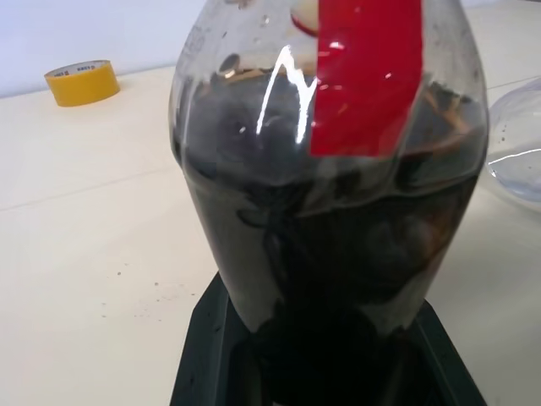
Is it the surface at [117, 87] or the surface at [241, 314] that's farther from the camera?
a. the surface at [241, 314]
b. the surface at [117, 87]
b. the surface at [117, 87]
At what distance from the camera does the surface at [110, 309] appear?
a. 9.0cm
b. 16.2cm
b. 16.2cm
Report the point-to-point distance between the surface at [110, 309] and the surface at [102, 80].
a. 70.4cm
b. 39.1cm
c. 228.5cm
d. 126.9cm
b. 39.1cm
What's the range from the camera to the surface at [195, 353]?
a. 3.2cm
b. 11.0cm
c. 1.7cm
d. 6.0cm
d. 6.0cm
Which is nearer to us in this shot, the surface at [102, 80] or the surface at [204, 309]?
a. the surface at [102, 80]
b. the surface at [204, 309]
b. the surface at [204, 309]
